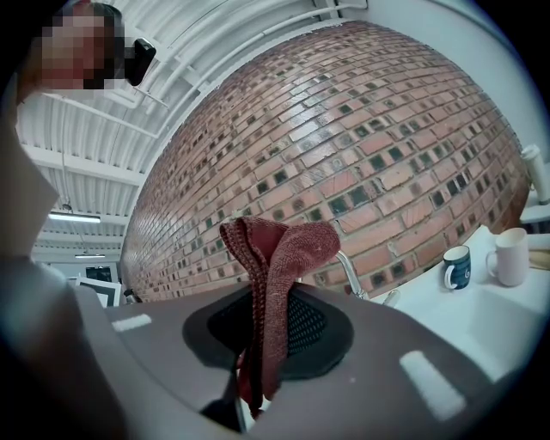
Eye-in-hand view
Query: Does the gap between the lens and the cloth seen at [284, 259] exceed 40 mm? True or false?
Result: True
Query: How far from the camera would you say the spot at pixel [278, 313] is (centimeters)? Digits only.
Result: 7.9
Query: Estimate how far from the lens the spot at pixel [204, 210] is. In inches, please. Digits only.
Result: 24.3
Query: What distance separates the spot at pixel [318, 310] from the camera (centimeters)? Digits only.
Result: 6.1
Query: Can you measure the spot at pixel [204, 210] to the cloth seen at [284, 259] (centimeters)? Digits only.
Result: 64.0
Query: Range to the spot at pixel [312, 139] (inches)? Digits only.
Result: 16.1
